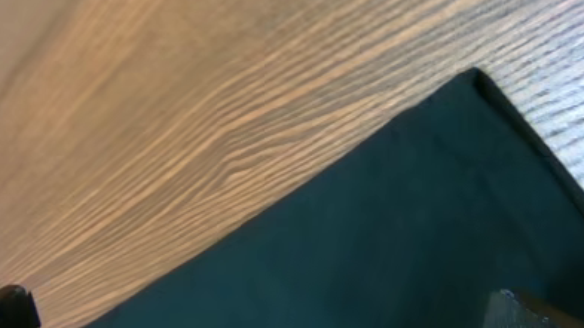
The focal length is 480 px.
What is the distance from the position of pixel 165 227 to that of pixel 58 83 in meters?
0.151

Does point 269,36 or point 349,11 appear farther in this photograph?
point 269,36

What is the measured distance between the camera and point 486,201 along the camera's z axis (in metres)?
0.164

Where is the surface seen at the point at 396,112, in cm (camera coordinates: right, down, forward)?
(3.9, -2.0, 18.4)

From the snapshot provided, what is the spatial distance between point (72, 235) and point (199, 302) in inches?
4.96

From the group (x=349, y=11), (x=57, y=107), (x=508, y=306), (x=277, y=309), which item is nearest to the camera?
(x=508, y=306)

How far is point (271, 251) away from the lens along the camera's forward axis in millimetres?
217

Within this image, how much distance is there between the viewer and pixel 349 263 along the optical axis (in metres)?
0.194

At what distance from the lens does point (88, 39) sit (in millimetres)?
306

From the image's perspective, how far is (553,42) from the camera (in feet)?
0.500

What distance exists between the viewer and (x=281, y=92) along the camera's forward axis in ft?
0.702

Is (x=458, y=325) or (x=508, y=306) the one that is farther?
(x=458, y=325)

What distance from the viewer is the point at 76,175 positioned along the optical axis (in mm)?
313

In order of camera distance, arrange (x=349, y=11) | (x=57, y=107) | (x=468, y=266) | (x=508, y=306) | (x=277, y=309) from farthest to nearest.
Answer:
1. (x=57, y=107)
2. (x=277, y=309)
3. (x=349, y=11)
4. (x=468, y=266)
5. (x=508, y=306)

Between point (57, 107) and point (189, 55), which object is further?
point (57, 107)

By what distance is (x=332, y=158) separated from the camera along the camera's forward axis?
0.653ft

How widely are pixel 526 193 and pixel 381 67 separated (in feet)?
0.222

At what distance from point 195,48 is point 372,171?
119 mm

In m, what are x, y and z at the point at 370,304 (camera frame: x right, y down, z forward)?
(0.030, 0.053, 0.189)

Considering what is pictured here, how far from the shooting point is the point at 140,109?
0.274 m

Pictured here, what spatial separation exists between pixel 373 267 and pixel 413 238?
2.0 cm

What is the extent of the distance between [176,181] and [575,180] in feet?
0.593

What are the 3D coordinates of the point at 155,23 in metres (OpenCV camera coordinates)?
(-0.078, -0.081, 0.266)
